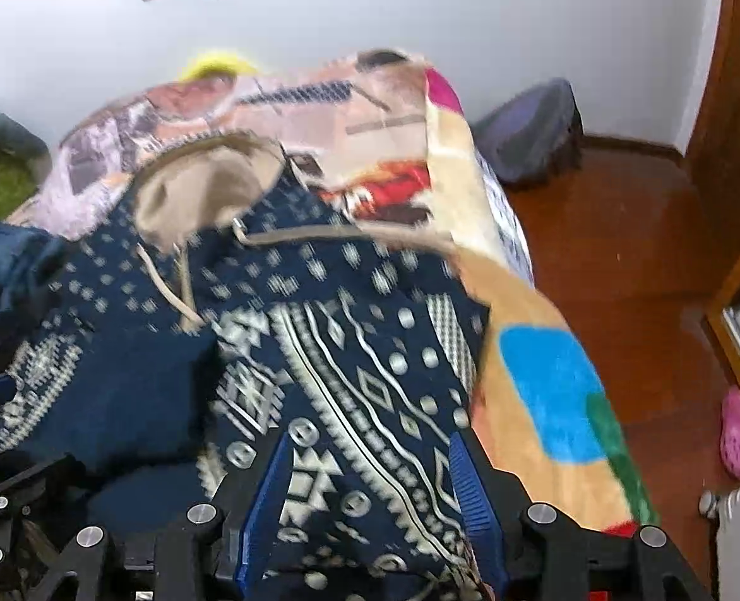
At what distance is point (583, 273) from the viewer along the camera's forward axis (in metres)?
1.03

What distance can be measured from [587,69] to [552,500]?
1728 mm

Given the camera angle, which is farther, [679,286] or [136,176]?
[679,286]

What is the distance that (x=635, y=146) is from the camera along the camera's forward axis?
149.5 centimetres

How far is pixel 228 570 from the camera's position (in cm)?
5.6

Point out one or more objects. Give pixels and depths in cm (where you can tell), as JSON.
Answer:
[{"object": "dark bag", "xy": [530, 127], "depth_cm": 116.0}, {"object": "colourful blanket", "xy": [542, 380], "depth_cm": 23.6}, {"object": "navy hoodie", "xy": [367, 367], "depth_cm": 19.9}, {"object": "pink shoe", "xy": [735, 430]}]

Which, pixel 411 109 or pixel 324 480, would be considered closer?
pixel 324 480

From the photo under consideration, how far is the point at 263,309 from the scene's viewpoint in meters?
0.24

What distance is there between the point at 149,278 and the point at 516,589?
328 millimetres

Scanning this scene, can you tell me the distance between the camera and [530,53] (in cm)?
121.2

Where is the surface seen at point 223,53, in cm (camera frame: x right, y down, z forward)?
(-51.8, -91.3, 113.7)

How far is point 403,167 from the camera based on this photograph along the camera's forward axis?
21.01 inches

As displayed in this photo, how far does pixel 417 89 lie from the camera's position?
2.043 ft

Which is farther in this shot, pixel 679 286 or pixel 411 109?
pixel 679 286

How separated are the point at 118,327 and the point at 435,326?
0.800ft

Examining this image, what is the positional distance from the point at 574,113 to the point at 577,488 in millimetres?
1364

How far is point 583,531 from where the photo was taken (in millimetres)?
61

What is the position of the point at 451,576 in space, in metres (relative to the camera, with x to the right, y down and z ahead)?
(0.034, 0.113, 0.129)
